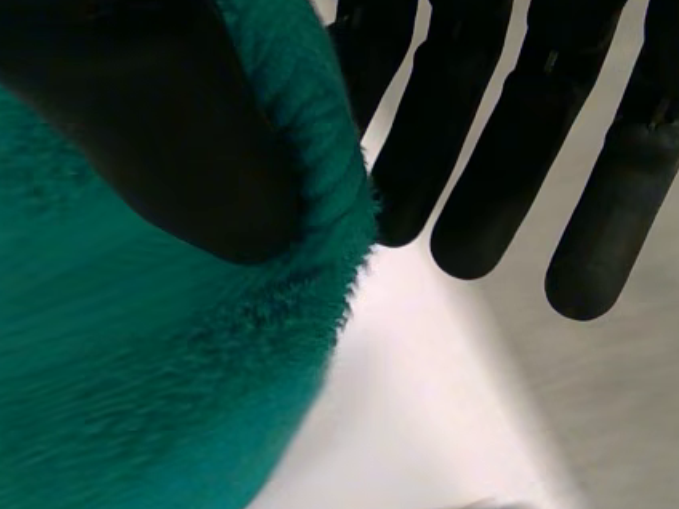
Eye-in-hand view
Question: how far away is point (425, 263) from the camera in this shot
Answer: 60.9 cm

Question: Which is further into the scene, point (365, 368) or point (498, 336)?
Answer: point (498, 336)

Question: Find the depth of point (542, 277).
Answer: 55.4 cm

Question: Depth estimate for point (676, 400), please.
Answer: 49.7 cm

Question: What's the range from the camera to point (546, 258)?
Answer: 55.0 cm

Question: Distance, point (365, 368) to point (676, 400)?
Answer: 26.9 cm

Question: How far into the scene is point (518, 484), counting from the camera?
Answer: 53.8 cm

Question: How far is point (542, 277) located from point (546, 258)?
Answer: 1.8 cm

